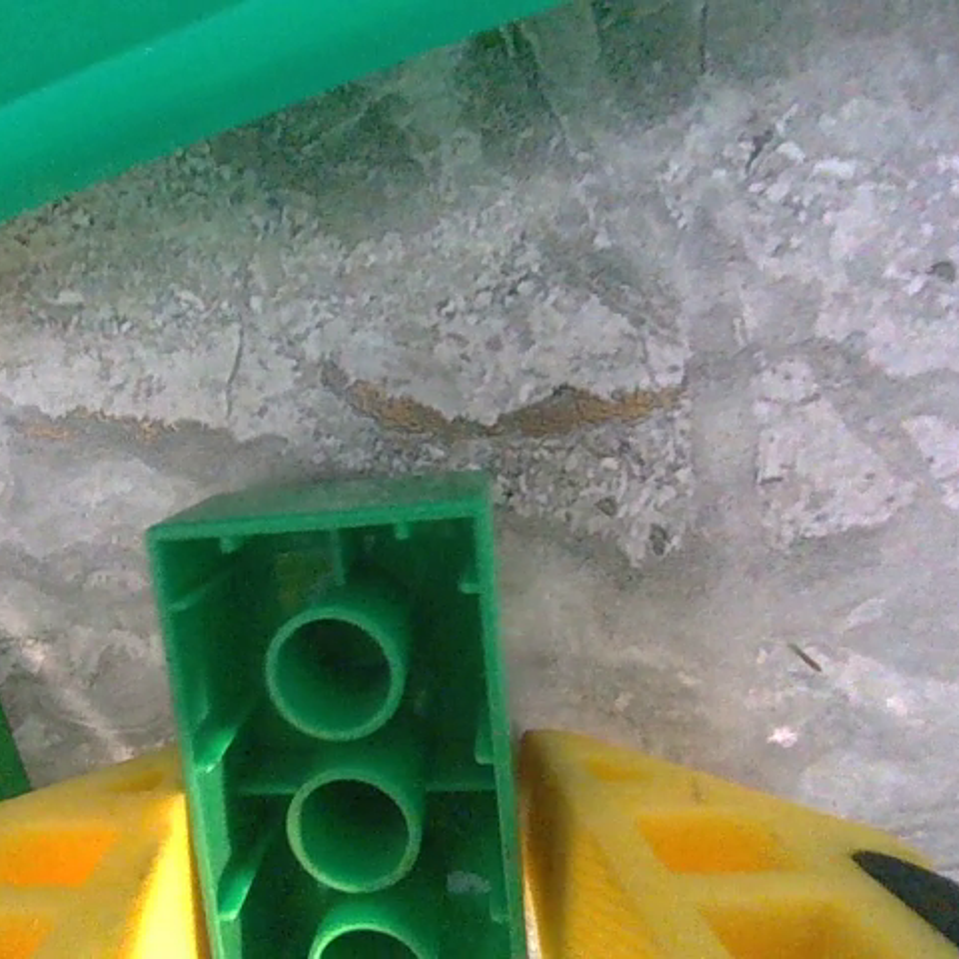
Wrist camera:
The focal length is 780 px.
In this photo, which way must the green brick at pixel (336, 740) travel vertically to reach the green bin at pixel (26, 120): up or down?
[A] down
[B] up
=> [B]
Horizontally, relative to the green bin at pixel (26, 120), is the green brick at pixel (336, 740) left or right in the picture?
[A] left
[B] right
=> [B]
